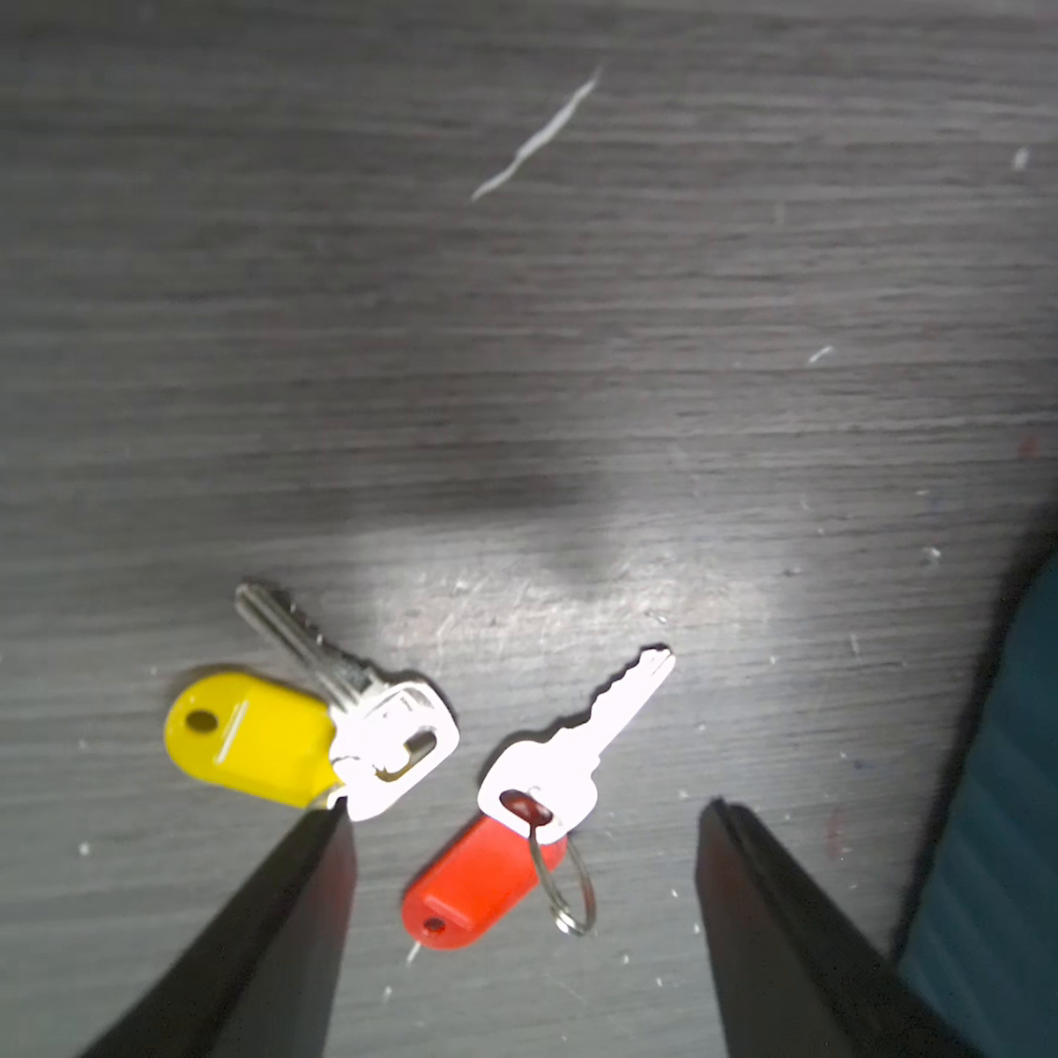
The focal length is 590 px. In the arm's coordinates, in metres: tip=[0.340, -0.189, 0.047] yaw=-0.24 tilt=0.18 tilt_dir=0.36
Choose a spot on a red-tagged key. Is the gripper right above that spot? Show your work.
Red-tagged key: pixel (478, 879)
Where the gripper would land: (487, 703)
Error right in the picture: about -0.003 m
Error up in the picture: about -0.047 m
Picture right, in the arm's axes = (cos(yaw), sin(yaw)) = (cos(-0.24), sin(-0.24)) = (0.971, -0.238)
Picture up, in the arm's axes = (-sin(yaw), cos(yaw)) = (0.238, 0.971)
Move = error right * picture right + error up * picture up = -0.003 * (0.971, -0.238) + (-0.047) * (0.238, 0.971) = (-0.014, -0.045) m
Goal = tip + move = (0.340, -0.189) + (-0.014, -0.045) = (0.326, -0.234) m
Length of the move = sqrt((-0.014)^2 + (-0.045)^2) = 0.047 m
Lined up (within 0.02 m)? 0.047 >= 0.02, so no
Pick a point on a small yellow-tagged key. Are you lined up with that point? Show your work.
Small yellow-tagged key: pixel (249, 733)
Where the gripper would land: (487, 703)
Error right in the picture: about -0.048 m
Error up in the picture: about 0.001 m
Picture right, in the arm's axes = (cos(yaw), sin(yaw)) = (cos(-0.24), sin(-0.24)) = (0.971, -0.238)
Picture up, in the arm's axes = (-sin(yaw), cos(yaw)) = (0.238, 0.971)
Move = error right * picture right + error up * picture up = -0.048 * (0.971, -0.238) + 0.001 * (0.238, 0.971) = (-0.046, 0.012) m
Goal = tip + move = (0.340, -0.189) + (-0.046, 0.012) = (0.294, -0.177) m
Length of the move = sqrt((-0.046)^2 + 0.012^2) = 0.048 m
Lined up (within 0.02 m)? 0.048 >= 0.02, so no
